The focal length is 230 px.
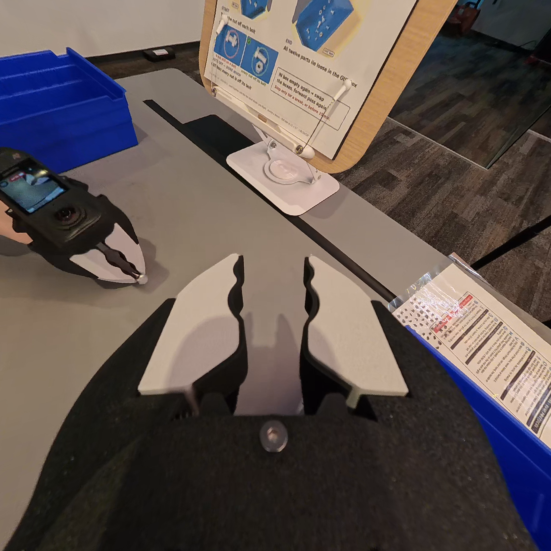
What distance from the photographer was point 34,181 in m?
0.19

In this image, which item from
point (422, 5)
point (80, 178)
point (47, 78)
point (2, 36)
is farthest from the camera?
point (2, 36)

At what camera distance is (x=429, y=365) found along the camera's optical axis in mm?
68

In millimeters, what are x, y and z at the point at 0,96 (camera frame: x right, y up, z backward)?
(-531, 345, -447)

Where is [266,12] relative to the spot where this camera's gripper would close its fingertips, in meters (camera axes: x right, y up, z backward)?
(-0.012, 0.339, -0.164)

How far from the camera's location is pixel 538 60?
3.91 meters

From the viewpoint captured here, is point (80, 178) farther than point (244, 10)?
Yes

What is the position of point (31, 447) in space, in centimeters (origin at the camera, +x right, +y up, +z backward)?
(-25.7, -18.1, -24.3)

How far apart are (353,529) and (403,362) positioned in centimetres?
4.3

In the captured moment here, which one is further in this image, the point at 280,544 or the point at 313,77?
the point at 313,77

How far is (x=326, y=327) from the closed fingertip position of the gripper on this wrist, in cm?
7.1

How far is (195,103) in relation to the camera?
2.031 ft

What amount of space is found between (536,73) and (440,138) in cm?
357.8

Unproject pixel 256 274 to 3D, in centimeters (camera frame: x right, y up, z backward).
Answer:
(-3.1, 0.1, -38.0)

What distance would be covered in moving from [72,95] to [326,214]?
62.3 cm

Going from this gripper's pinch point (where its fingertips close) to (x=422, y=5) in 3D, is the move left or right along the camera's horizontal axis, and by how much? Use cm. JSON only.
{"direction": "right", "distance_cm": 14.3}

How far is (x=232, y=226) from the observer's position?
0.42m

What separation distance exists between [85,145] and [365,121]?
49.3 cm

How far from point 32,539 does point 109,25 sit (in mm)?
3346

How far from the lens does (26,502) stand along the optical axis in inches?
8.78

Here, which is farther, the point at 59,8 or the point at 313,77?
the point at 59,8

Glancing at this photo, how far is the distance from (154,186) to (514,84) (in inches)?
209.45

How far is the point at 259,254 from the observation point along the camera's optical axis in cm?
40.2

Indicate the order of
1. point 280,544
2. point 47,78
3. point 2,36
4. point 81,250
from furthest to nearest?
1. point 2,36
2. point 47,78
3. point 81,250
4. point 280,544

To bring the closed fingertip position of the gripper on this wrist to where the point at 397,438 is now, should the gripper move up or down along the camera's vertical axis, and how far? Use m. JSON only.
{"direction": "down", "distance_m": 0.044}

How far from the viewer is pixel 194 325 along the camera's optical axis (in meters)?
0.08

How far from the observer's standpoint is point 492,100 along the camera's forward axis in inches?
114.12
